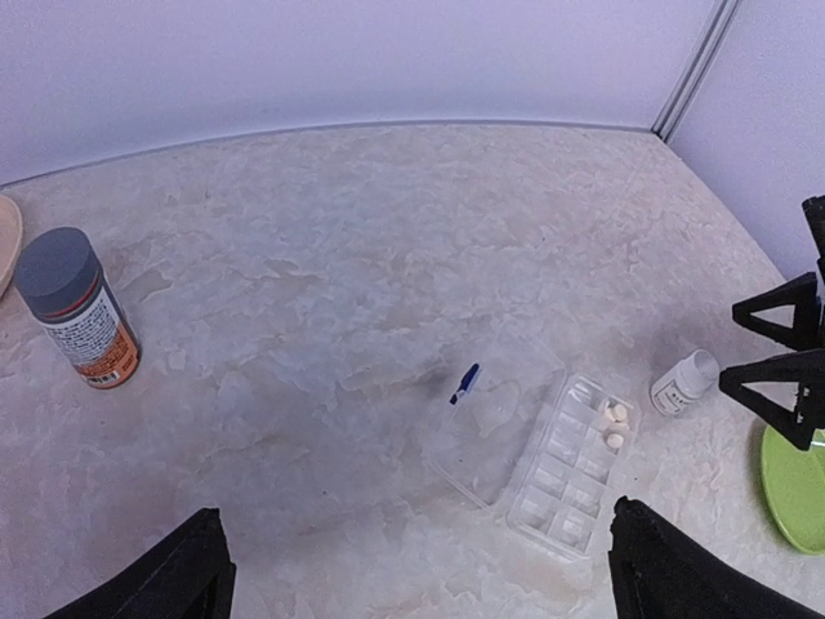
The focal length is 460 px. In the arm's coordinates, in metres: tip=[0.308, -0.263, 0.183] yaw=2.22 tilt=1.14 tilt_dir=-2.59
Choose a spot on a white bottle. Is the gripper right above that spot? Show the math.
White bottle: pixel (679, 384)
Where the gripper would land: (359, 586)
Offset right in the picture: about 0.237 m
Offset up in the picture: about 0.127 m
Picture right, in the arm's axes = (cos(yaw), sin(yaw)) = (cos(2.22), sin(2.22)) = (-0.605, 0.797)
Picture up, in the arm's axes = (-sin(yaw), cos(yaw)) = (-0.797, -0.605)
Move = offset right * picture right + offset up * picture up = 0.237 * (-0.605, 0.797) + 0.127 * (-0.797, -0.605) = (-0.245, 0.112) m
New position = tip + move = (0.308, -0.263) + (-0.245, 0.112) = (0.063, -0.151) m
Length of the move = sqrt((-0.245)^2 + 0.112^2) = 0.269 m
Lined up (within 0.02 m)? 0.269 >= 0.02, so no
